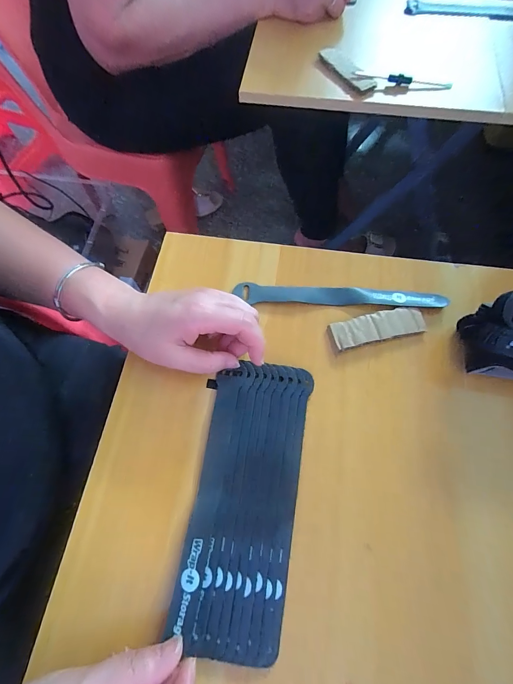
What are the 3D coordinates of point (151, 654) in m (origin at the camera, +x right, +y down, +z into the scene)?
(-0.061, 0.182, 0.188)

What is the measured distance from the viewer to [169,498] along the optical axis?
0.846 ft

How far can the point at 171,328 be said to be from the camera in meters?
0.24

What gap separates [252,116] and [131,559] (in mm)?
640

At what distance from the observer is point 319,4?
0.43 m

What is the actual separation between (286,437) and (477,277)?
260 mm

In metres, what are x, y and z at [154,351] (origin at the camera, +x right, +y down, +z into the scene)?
(-0.082, 0.007, 0.257)

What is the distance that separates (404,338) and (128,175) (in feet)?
2.19

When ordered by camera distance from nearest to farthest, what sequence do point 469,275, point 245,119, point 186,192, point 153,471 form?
point 153,471, point 469,275, point 245,119, point 186,192

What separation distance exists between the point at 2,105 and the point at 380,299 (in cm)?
140.2

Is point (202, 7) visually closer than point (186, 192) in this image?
Yes

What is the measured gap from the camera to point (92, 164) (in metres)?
0.69

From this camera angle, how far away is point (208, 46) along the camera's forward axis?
455 mm

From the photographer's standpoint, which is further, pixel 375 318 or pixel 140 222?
pixel 140 222

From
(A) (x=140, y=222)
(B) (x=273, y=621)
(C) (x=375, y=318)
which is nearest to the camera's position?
(B) (x=273, y=621)

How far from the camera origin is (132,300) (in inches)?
10.55

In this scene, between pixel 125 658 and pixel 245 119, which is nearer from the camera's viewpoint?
pixel 125 658

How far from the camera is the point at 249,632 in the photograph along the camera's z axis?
0.21 meters

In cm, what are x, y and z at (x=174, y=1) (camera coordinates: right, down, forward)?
(-10.1, -41.8, 39.6)

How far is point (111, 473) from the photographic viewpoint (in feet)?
0.85

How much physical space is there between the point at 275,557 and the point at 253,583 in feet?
0.07

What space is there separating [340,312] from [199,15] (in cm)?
44.0

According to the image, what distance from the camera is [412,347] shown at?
300 millimetres
